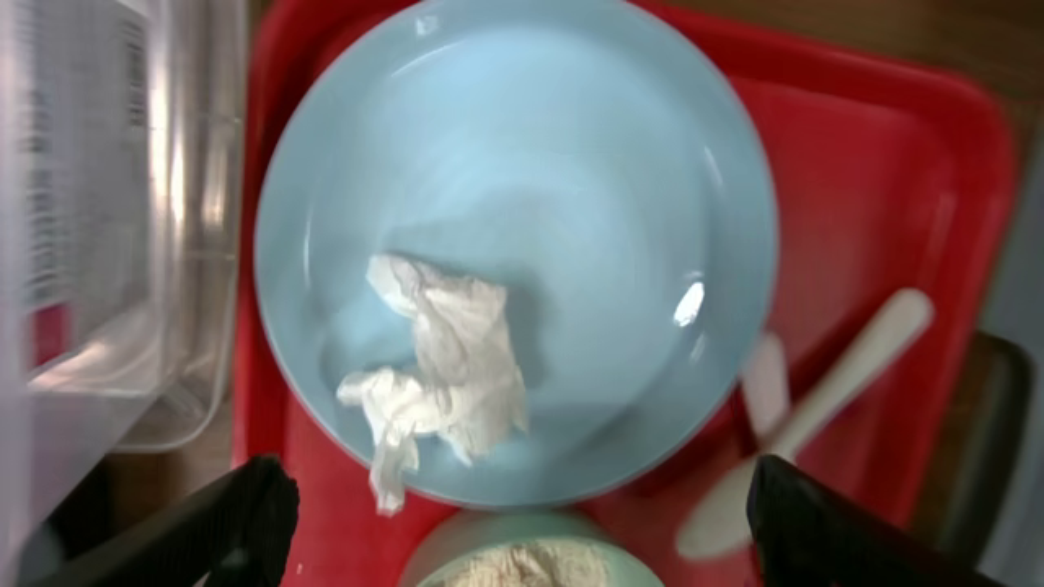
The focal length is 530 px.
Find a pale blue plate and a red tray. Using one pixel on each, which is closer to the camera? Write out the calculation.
Pale blue plate: pixel (519, 145), depth: about 19.1 cm
Red tray: pixel (883, 131), depth: about 21.8 cm
Comparison: 19.1 < 21.8
Answer: pale blue plate
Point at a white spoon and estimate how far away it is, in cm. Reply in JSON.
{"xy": [715, 530], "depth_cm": 21.5}
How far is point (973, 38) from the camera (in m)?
0.220
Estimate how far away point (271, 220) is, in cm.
16.5
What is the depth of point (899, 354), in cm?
24.5
